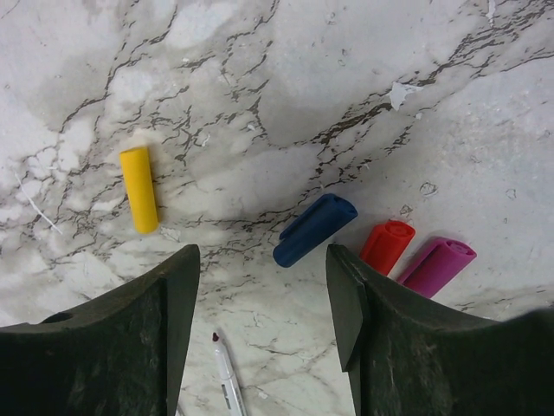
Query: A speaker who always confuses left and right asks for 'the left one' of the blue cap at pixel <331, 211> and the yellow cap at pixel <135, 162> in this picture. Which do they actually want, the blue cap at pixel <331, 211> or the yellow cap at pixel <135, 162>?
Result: the blue cap
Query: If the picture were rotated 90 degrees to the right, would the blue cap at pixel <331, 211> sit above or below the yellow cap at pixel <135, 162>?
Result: below
